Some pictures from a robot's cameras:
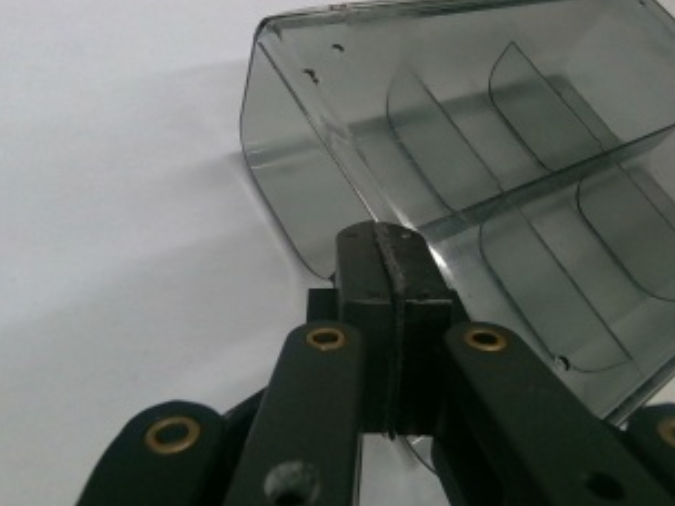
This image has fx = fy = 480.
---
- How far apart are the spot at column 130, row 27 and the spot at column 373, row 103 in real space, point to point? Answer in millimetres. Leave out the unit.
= 92
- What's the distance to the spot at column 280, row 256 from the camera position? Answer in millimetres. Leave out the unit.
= 144
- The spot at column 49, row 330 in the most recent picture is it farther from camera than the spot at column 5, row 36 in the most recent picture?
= no
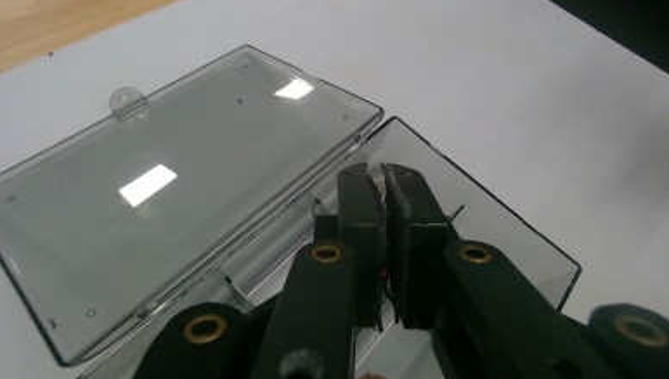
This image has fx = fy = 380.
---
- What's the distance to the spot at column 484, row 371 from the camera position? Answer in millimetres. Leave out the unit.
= 60
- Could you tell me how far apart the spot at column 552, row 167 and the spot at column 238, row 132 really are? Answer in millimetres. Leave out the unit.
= 222
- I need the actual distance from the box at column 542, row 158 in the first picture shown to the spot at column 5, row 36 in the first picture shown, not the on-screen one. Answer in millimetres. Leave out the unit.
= 197
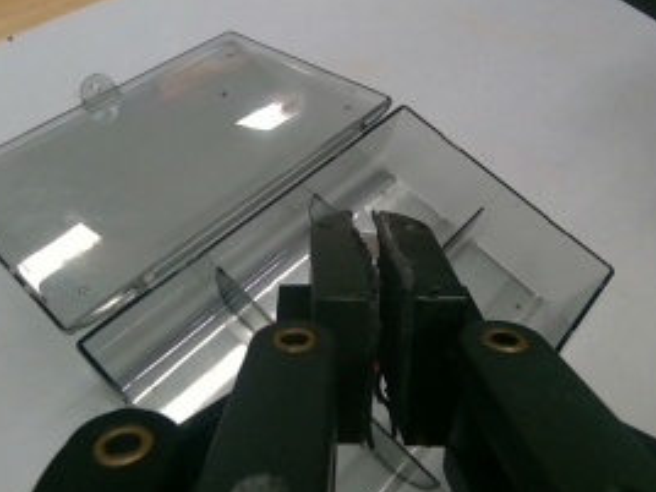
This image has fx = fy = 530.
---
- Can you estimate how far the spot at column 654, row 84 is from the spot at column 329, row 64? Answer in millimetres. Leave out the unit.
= 237
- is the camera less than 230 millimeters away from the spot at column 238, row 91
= no
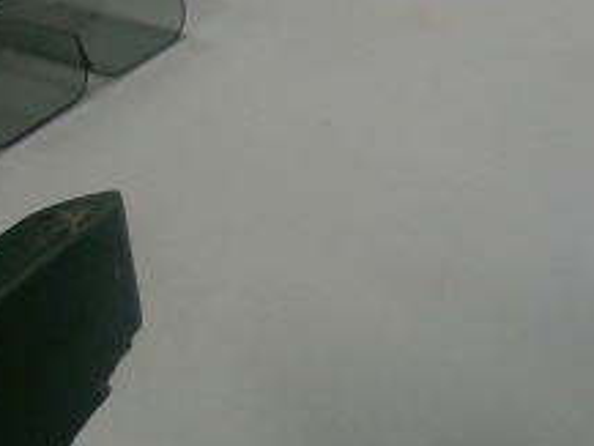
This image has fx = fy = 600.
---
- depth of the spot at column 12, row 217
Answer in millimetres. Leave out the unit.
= 215
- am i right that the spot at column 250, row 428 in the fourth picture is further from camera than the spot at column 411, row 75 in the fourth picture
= no
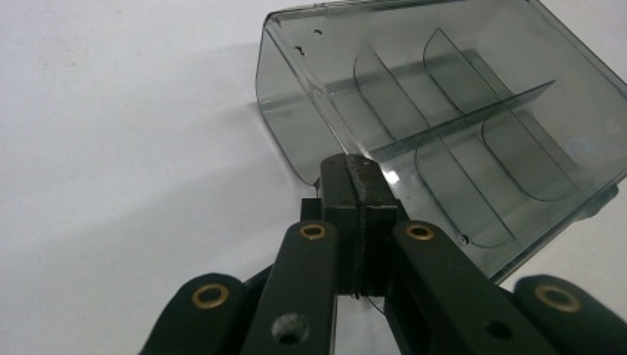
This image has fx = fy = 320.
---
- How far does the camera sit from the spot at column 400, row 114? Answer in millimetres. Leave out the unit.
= 185
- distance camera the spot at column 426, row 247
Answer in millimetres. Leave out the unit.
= 67
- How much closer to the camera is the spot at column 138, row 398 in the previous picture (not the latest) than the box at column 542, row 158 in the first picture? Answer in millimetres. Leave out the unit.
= 42
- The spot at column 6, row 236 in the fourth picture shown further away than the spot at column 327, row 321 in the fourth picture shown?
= no
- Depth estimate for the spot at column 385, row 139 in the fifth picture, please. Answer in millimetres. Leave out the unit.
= 172
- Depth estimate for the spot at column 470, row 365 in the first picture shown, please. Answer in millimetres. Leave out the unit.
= 67
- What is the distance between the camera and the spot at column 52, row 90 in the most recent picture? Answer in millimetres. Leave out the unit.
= 135
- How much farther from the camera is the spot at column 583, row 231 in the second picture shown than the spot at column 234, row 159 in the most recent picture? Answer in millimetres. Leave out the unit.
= 103
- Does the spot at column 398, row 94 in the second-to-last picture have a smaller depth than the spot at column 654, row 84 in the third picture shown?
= yes
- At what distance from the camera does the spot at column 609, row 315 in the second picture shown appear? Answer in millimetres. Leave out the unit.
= 61
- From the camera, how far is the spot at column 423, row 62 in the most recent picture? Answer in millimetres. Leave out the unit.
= 215
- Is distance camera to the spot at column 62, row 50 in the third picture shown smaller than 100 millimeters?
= no
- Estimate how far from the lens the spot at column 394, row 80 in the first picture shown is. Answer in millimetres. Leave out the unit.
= 170
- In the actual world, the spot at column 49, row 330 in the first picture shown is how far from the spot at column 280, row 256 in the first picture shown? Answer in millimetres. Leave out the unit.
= 63
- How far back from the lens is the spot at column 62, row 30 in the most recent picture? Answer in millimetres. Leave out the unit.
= 151
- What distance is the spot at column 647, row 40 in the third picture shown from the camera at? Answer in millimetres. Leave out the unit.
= 410
